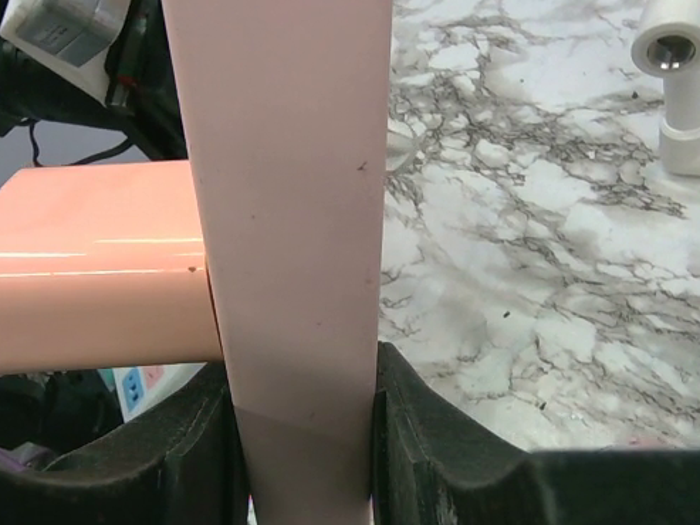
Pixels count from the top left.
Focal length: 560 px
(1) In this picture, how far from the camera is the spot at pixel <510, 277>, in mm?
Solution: Its depth is about 430 millimetres.
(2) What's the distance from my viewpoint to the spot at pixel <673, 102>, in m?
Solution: Its depth is about 0.358 metres.
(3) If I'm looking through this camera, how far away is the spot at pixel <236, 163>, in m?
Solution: It's roughly 0.075 metres from the lens.
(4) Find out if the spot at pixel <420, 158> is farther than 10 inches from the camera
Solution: Yes.
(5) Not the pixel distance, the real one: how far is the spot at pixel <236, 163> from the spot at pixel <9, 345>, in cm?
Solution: About 5.2 centimetres.
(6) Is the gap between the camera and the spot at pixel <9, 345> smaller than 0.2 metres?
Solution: Yes.
